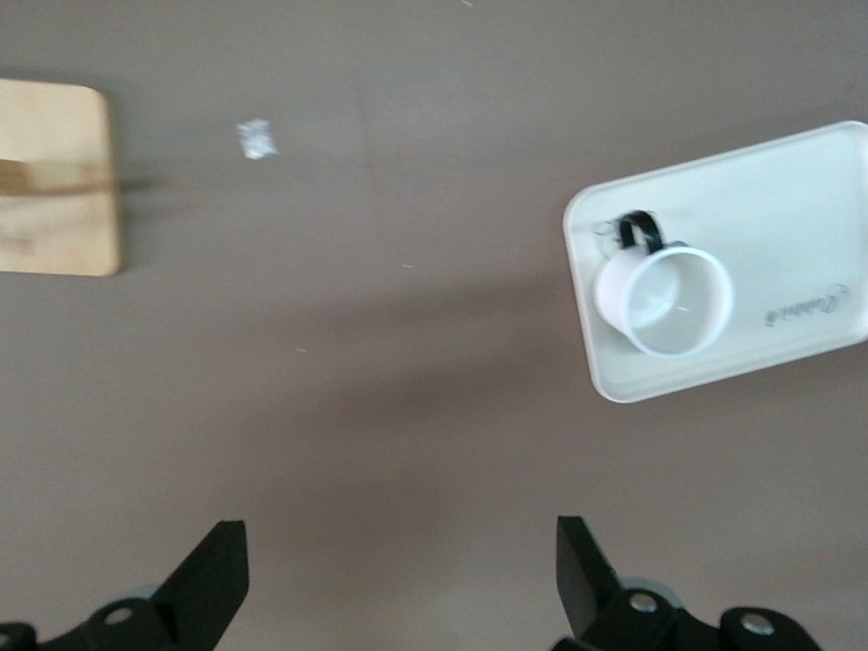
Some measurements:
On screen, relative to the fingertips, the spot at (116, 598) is lower.
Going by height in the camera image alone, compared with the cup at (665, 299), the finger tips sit lower.
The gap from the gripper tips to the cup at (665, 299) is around 0.44 meters.
